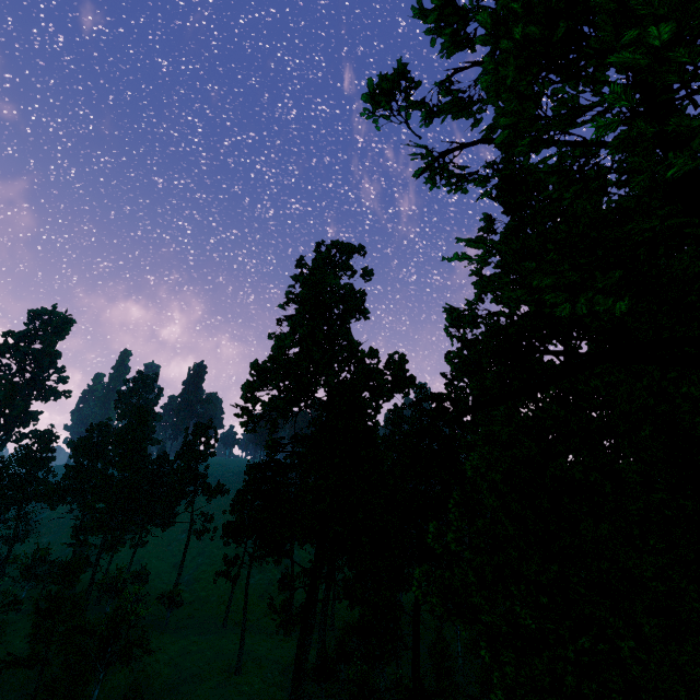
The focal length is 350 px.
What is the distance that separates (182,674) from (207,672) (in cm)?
273

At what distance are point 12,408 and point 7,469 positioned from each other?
2021 cm

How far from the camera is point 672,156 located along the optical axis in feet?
10.1

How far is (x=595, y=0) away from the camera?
4.62 m

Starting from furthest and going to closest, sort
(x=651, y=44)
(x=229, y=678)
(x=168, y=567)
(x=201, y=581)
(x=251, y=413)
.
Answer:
(x=168, y=567)
(x=201, y=581)
(x=229, y=678)
(x=251, y=413)
(x=651, y=44)

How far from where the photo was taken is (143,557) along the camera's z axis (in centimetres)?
7525

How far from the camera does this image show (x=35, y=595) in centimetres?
6312

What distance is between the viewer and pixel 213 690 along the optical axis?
37.2 m

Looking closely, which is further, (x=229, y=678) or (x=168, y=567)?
(x=168, y=567)

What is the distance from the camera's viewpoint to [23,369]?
78750mm

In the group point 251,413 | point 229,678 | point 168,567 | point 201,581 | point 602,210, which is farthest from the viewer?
point 168,567

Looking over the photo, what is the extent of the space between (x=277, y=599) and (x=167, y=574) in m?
24.3

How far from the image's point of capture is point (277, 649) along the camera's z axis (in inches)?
1861

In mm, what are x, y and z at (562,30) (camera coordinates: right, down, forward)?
(3267, -4913, 5375)

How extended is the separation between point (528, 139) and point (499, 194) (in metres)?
12.8

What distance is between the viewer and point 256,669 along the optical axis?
41.4 metres

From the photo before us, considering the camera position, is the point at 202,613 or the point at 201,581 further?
the point at 201,581

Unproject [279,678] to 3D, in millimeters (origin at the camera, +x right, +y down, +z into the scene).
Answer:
(-8214, 38267, 40750)

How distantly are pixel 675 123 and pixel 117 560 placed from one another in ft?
328

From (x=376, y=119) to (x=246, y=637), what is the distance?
214ft

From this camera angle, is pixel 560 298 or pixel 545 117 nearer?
pixel 560 298

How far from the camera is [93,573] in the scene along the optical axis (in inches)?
2232

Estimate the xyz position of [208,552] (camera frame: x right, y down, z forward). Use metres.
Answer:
(-31.62, 45.29, 78.12)
